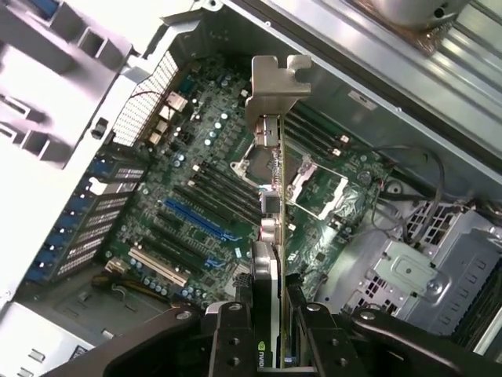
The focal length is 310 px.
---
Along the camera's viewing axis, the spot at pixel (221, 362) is 7.4 cm out.
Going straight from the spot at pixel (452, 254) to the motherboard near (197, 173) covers 32.9 cm.
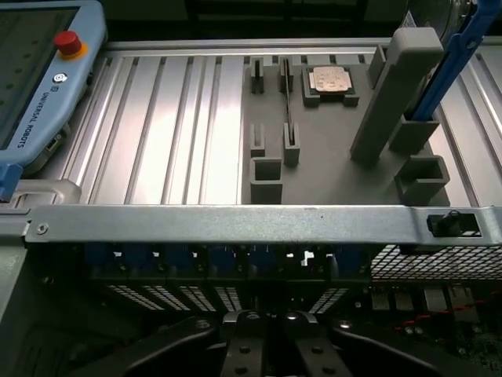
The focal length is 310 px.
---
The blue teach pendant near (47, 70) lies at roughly 38.2 cm from the camera.
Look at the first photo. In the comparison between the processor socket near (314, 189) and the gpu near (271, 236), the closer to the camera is the gpu.
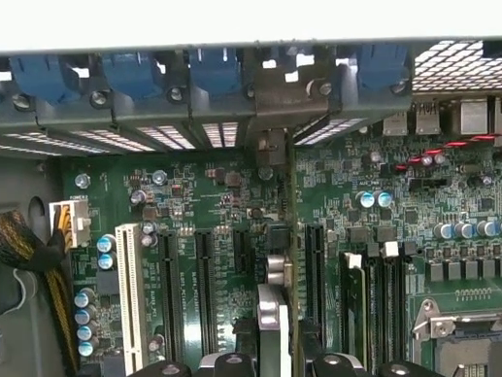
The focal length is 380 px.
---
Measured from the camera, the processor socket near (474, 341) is 22.3 cm away.
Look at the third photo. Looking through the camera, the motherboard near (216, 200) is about 21.7 cm away.
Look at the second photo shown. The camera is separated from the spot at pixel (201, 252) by 16.0 cm.
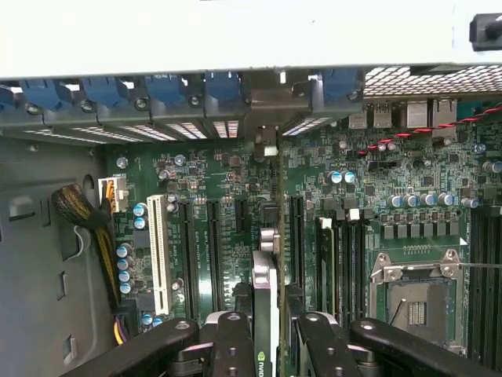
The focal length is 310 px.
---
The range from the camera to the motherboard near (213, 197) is 23.3 cm.
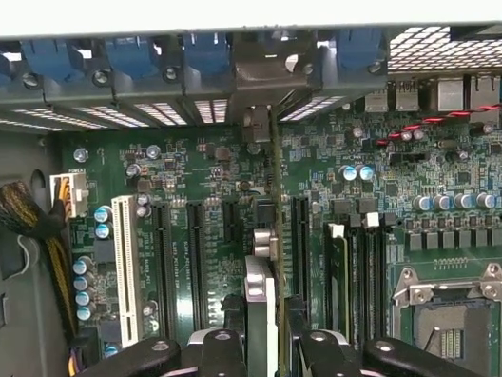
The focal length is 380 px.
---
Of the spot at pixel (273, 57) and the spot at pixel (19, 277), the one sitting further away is the spot at pixel (19, 277).
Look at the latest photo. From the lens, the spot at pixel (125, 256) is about 21.2 cm away.
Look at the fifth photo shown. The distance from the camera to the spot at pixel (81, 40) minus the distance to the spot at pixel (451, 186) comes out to -13.4 cm.
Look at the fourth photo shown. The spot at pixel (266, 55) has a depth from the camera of 7.8 cm.
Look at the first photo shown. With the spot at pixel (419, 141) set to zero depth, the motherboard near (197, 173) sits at 10.7 cm.
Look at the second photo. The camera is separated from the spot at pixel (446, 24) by 24.8 cm.
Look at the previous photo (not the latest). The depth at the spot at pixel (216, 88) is 10.9 cm.
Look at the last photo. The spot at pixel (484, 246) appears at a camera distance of 24.0 cm.
